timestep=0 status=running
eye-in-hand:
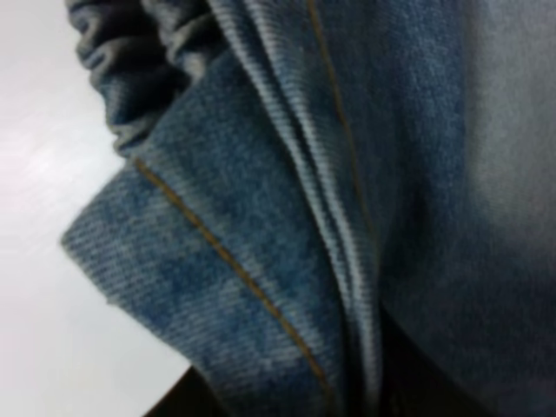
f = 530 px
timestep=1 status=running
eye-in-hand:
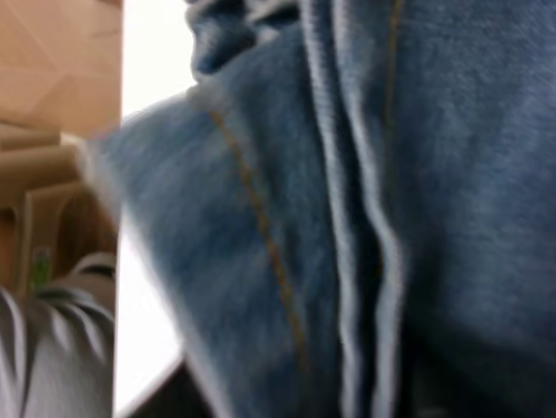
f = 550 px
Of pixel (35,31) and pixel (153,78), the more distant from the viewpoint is pixel (35,31).
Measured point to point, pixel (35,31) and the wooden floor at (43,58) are 4.1 cm apart.
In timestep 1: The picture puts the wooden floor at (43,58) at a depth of 83.5 cm.
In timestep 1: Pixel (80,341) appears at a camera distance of 46.3 cm.
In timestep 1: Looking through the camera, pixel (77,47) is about 82.3 cm away.
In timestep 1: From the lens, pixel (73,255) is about 91.1 cm away.
